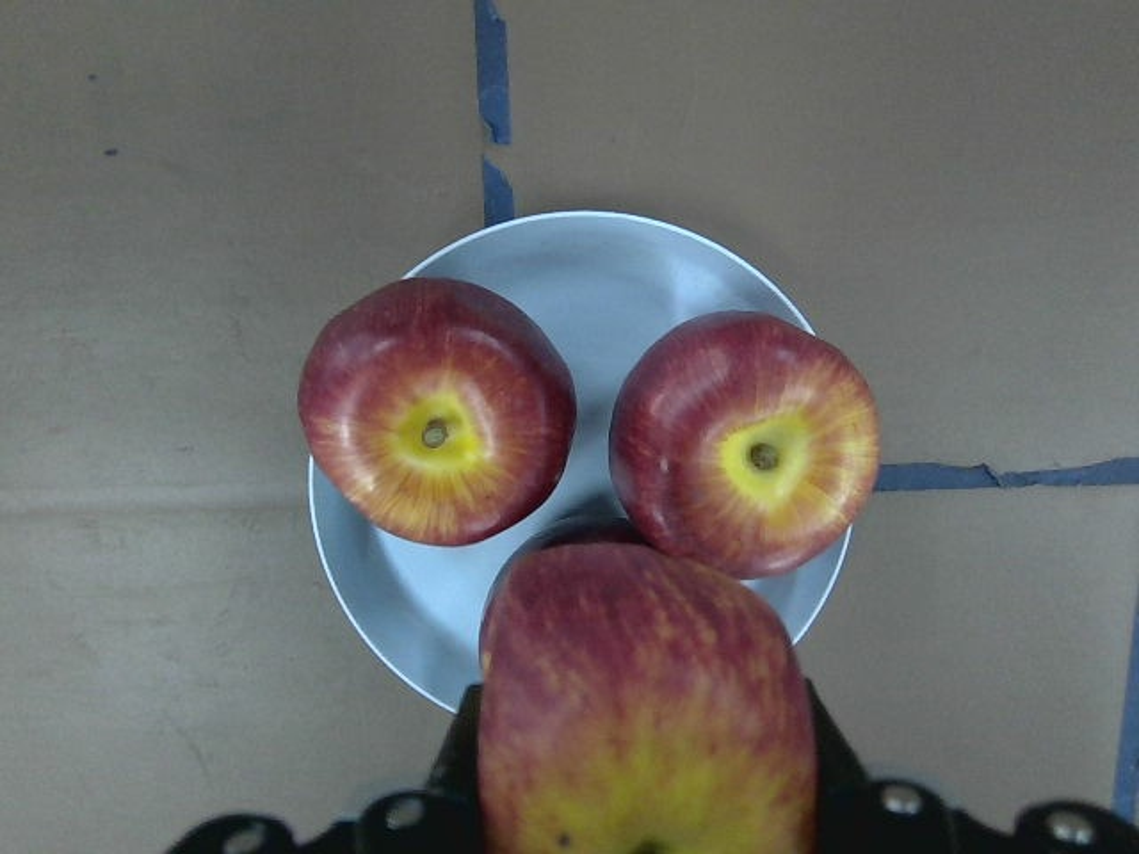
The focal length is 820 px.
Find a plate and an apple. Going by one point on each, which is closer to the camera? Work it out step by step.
Plate: at (607, 280), depth: about 27.2 cm
Apple: at (436, 404), depth: about 21.5 cm
Compare the depths: 21.5 < 27.2
Closer to the camera: apple
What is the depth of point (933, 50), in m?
0.27
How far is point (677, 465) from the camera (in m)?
0.22
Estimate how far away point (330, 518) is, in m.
0.28
